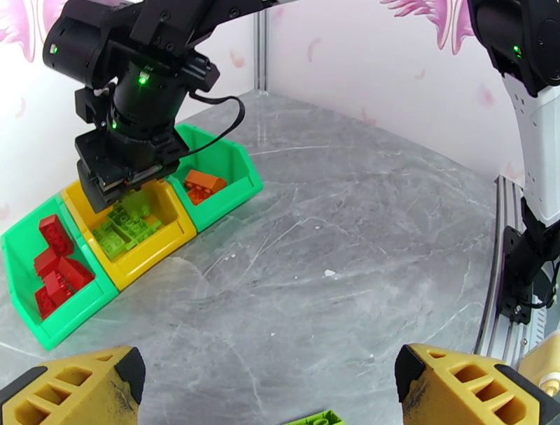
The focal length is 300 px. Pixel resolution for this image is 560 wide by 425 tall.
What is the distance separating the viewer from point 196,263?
35.3 centimetres

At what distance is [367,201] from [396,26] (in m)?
0.453

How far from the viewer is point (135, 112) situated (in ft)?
0.591

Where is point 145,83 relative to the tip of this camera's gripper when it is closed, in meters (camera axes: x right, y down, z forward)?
(-0.084, -0.138, 0.072)

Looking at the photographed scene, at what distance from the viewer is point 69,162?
481 mm

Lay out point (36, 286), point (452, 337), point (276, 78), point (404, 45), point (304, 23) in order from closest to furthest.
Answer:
1. point (452, 337)
2. point (36, 286)
3. point (404, 45)
4. point (304, 23)
5. point (276, 78)

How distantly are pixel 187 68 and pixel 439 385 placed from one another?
215 millimetres

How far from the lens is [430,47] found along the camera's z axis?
1.613 ft

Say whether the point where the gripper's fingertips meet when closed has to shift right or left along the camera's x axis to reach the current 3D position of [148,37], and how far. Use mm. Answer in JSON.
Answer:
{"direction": "left", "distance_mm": 70}

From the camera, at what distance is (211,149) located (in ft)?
1.434

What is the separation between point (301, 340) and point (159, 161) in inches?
8.83

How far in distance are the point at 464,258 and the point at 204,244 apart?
14.56 inches

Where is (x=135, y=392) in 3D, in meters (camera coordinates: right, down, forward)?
(-0.047, 0.059, 0.080)

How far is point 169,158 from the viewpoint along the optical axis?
256mm

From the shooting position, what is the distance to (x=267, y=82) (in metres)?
0.824

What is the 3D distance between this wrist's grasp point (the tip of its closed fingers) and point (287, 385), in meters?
0.192

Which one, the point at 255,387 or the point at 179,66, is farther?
the point at 255,387

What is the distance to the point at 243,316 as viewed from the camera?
0.304 metres

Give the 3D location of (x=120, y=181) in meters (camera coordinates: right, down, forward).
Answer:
(-0.131, -0.035, 0.229)

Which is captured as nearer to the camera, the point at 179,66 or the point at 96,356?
the point at 96,356

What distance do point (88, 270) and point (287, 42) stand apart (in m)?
0.743

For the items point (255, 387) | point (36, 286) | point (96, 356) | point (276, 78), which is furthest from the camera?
point (276, 78)

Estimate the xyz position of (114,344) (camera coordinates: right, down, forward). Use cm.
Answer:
(-17.4, 13.7, 26.8)

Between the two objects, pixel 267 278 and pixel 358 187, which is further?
pixel 358 187

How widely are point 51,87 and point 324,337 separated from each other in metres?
0.607

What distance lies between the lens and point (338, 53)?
64.4 cm

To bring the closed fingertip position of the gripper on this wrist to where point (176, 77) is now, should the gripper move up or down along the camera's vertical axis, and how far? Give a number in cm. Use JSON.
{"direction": "up", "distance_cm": 14.4}
